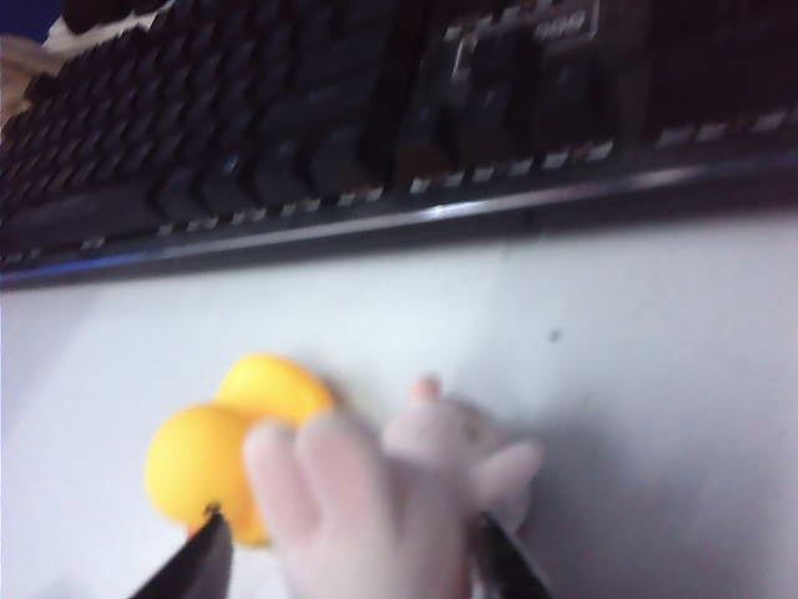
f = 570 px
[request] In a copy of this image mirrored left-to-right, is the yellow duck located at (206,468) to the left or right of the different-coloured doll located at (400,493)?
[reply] Right.
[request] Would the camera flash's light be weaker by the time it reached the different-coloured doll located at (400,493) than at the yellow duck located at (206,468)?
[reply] No.
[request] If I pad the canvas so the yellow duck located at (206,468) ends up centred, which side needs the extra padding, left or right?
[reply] Left.
